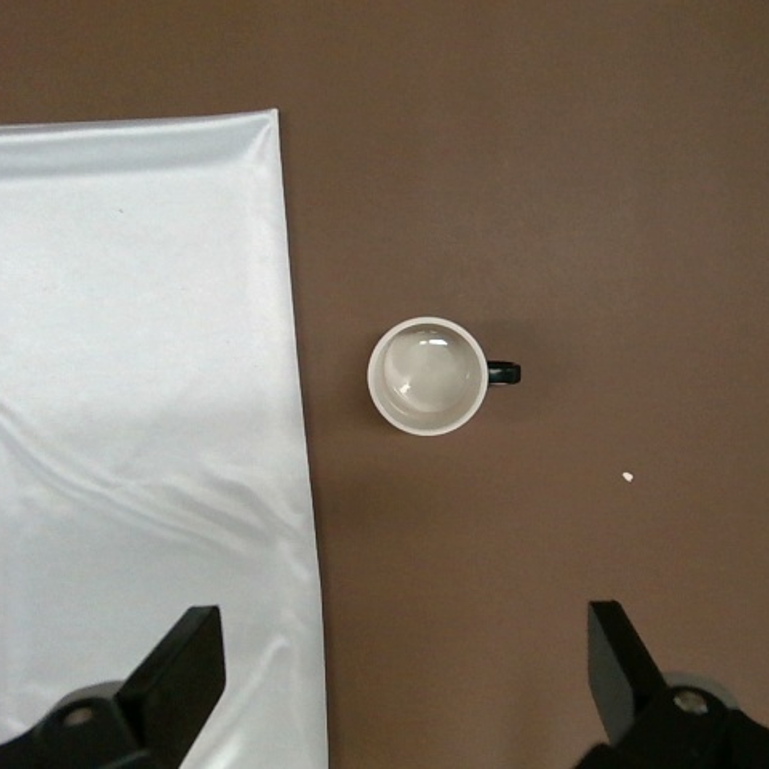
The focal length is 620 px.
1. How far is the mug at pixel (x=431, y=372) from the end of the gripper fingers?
41.6 centimeters
